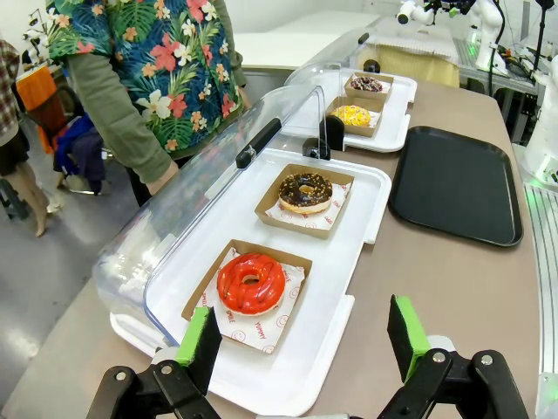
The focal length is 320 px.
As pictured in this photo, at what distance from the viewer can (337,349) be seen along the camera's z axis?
37.3 cm

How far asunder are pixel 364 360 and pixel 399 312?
0.284 meters

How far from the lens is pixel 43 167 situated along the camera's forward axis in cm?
252.9

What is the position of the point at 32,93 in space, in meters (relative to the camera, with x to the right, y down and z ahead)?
(-1.814, -0.887, 1.695)

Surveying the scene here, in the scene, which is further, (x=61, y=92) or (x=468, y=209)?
(x=61, y=92)

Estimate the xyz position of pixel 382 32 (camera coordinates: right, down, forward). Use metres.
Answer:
(0.623, -1.092, 1.616)

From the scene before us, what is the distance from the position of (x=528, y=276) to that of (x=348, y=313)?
32.3 centimetres

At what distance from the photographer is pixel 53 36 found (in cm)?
42.0

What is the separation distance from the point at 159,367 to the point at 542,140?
1.051 m

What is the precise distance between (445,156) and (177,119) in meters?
0.615

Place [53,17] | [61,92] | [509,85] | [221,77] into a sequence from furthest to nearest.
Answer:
[61,92] → [509,85] → [221,77] → [53,17]

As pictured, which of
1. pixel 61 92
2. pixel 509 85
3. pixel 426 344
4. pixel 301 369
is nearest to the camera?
pixel 426 344

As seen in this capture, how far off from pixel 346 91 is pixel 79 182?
84.95 inches

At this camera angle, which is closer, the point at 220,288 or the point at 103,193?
the point at 220,288

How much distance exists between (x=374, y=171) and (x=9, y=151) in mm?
2181

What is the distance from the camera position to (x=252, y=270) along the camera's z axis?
1.406ft

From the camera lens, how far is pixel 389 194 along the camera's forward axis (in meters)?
0.537

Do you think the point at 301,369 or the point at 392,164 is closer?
the point at 301,369

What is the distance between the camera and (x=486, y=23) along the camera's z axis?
1174 millimetres

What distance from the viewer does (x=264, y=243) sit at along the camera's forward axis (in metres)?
0.505

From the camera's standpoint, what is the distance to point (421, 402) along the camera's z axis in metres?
0.070

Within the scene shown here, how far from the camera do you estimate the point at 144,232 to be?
314 mm

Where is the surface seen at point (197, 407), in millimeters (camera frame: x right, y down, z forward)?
(-23, 55, 77)
